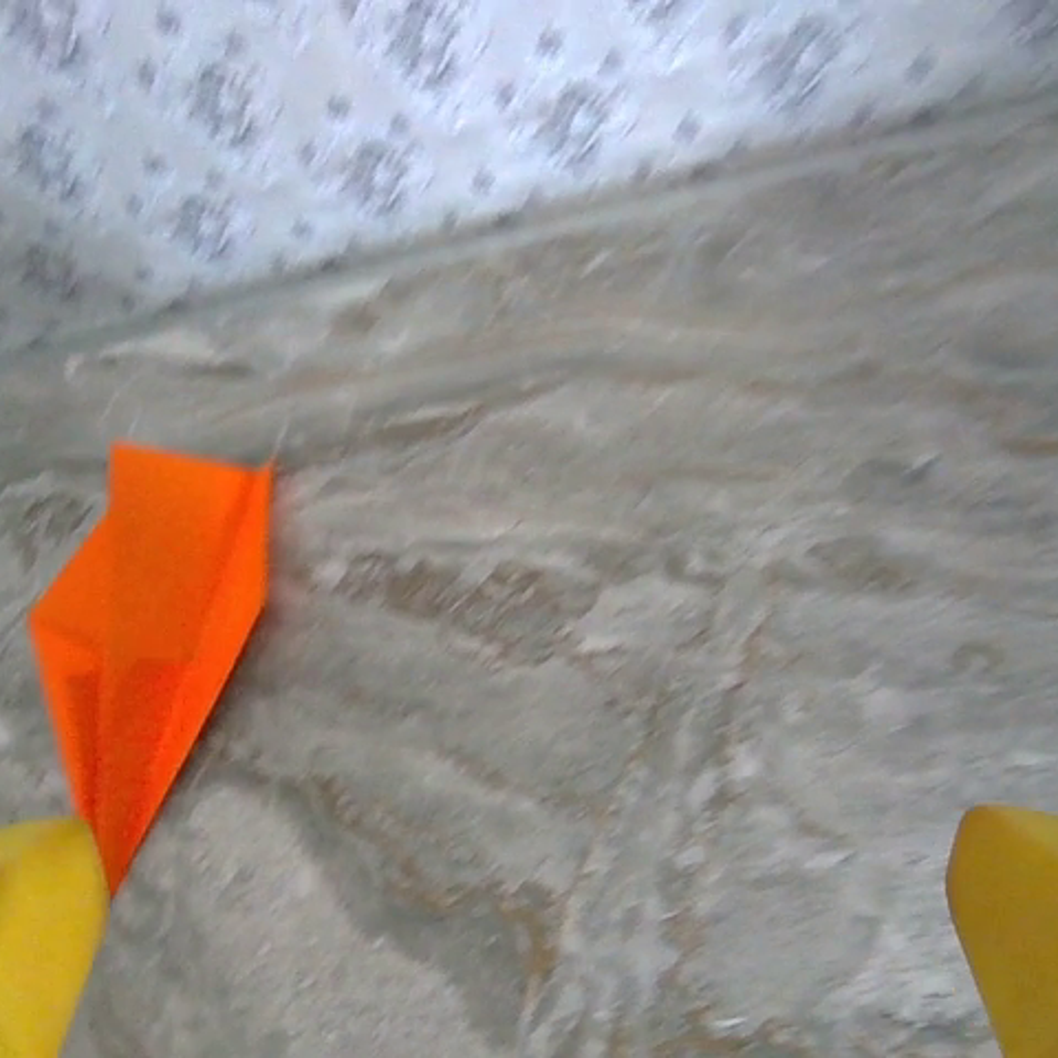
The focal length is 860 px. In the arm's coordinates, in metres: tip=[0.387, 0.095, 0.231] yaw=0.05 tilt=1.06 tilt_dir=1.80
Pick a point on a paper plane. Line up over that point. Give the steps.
Paper plane: pixel (142, 627)
Where the gripper would land: (751, 1012)
Offset right in the image ≈ -0.240 m
Offset up in the image ≈ 0.160 m
Image right, in the arm's axes = (cos(yaw), sin(yaw)) = (cos(0.05), sin(0.05)) = (0.999, 0.050)
Image up, in the arm's axes = (-sin(yaw), cos(yaw)) = (-0.050, 0.999)
Move = offset right · image right + offset up · image up = -0.240 · (0.999, 0.050) + 0.160 · (-0.050, 0.999) = (-0.248, 0.148) m
Goal = tip + move = (0.387, 0.095) + (-0.248, 0.148) = (0.139, 0.243) m
Distance to move = √((-0.248)² + 0.148²) = 0.289 m
Lined up already (within 0.02 m)? 0.289 ≥ 0.02, so no
